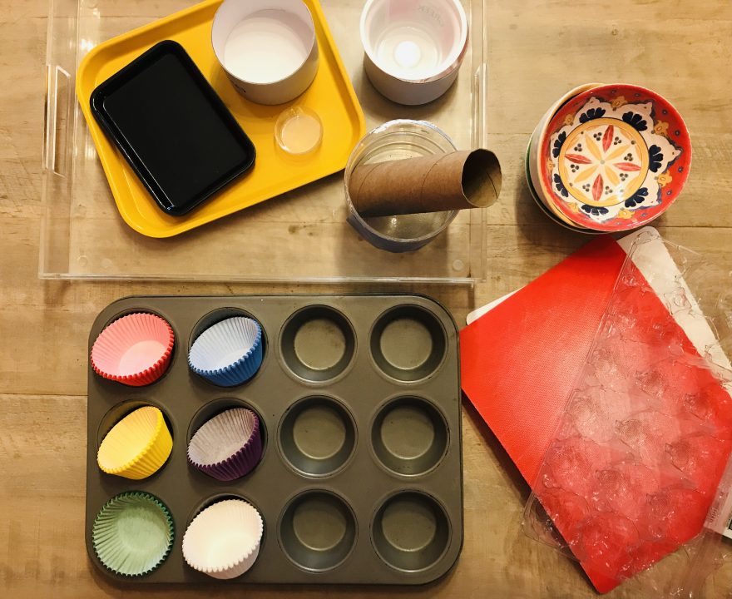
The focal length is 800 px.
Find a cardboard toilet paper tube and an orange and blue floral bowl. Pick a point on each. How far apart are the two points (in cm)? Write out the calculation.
Cardboard toilet paper tube: pixel (427, 183), depth ≈ 58.9 cm
Orange and blue floral bowl: pixel (610, 158), depth ≈ 71.3 cm
Offset in the image plane ≈ 17.7 cm
Depth offset = 71.3 − 58.9 = 12.4 cm
Straight-line distance = √(offset in the image plane² + depth offset²) = √(17.7² + 12.4²) = 21.6 cm
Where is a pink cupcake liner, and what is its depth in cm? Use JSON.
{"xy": [133, 349], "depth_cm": 70.4}
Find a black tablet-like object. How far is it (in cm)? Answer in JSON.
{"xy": [172, 128], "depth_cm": 71.0}
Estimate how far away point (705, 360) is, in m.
0.712
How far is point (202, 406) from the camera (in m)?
0.691
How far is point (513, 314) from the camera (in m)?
0.722
